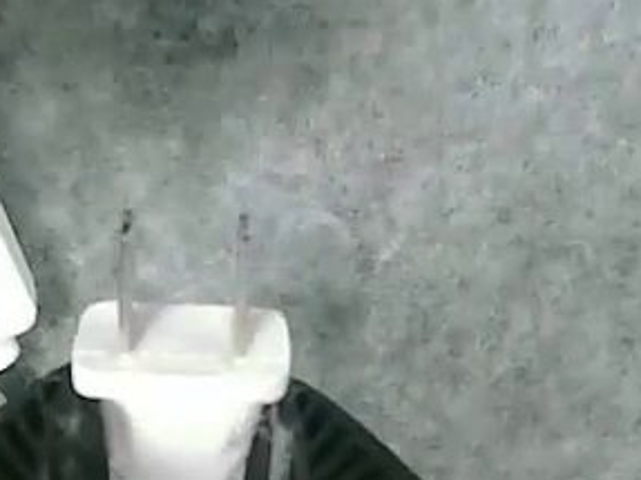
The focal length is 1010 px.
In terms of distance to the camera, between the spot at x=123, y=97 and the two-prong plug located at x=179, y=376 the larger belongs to the spot at x=123, y=97.
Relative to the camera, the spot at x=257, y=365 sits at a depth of 118 millimetres.
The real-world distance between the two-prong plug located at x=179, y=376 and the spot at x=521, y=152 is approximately 127 millimetres.
